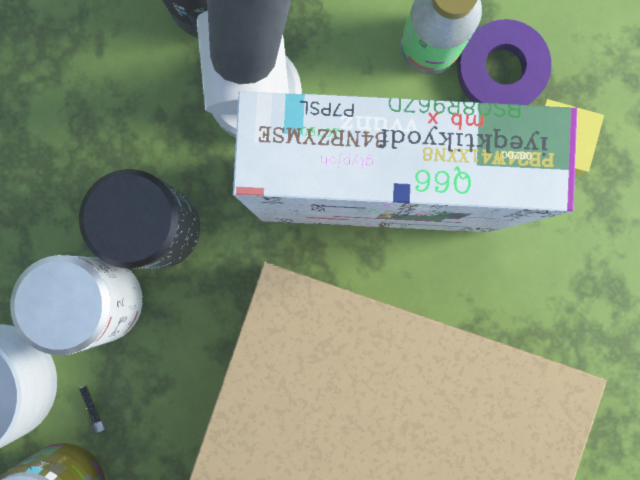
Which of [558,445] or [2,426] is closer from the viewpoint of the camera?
[558,445]

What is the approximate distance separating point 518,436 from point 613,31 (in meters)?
0.33

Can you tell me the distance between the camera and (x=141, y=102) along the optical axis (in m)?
0.74

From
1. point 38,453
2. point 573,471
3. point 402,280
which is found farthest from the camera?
point 402,280

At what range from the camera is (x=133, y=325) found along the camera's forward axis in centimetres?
73.1

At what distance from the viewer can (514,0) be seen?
0.75m

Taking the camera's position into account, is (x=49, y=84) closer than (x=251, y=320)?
No

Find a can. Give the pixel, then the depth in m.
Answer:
[74,303], 0.618 m

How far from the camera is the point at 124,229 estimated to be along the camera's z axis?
2.033 ft

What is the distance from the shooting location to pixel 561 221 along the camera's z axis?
74.2 centimetres

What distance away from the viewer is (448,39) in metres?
0.64

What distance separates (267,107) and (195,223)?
9.24 inches

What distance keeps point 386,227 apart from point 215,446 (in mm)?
218

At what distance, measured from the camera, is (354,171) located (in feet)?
1.61

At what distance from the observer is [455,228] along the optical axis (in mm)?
709

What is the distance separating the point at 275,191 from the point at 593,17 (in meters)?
0.38

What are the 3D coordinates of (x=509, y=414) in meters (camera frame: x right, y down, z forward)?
(0.130, 0.120, 0.648)

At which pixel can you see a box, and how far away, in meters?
(403, 161), 0.491 meters

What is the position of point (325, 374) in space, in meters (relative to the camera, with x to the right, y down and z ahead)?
(0.004, 0.093, 0.649)
